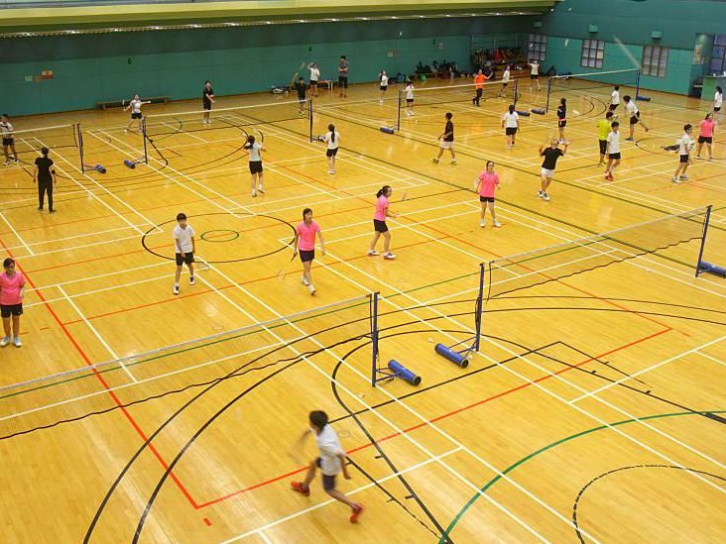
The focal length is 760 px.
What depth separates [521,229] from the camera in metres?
20.4

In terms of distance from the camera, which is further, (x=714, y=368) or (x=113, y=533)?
(x=714, y=368)

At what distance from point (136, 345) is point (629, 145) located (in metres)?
23.3

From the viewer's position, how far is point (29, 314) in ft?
50.4

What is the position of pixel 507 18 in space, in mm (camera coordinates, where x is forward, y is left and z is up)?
(50064, -9431, 16600)

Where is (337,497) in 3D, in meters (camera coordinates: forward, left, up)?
(9.40, 0.31, -2.78)

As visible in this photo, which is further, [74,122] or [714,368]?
[74,122]

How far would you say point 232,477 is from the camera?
10475 millimetres

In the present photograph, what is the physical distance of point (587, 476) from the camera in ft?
34.9

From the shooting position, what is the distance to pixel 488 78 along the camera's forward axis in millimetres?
47015

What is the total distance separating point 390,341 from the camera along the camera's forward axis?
1433 centimetres

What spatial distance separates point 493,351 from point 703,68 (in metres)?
35.6

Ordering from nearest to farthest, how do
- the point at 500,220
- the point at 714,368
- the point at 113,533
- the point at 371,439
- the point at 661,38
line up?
the point at 113,533 → the point at 371,439 → the point at 714,368 → the point at 500,220 → the point at 661,38

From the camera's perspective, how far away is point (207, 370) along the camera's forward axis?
12.4 metres

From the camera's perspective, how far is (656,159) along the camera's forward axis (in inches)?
1126

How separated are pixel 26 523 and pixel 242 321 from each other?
6242 mm

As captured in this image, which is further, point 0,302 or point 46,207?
point 46,207

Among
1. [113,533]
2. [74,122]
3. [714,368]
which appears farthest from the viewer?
[74,122]

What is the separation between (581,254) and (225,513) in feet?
37.8

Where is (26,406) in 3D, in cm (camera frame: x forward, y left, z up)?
(1028, 455, -182)

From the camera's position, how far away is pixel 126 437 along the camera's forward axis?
11.3 m

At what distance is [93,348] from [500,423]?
746 cm

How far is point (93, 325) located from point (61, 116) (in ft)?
77.4
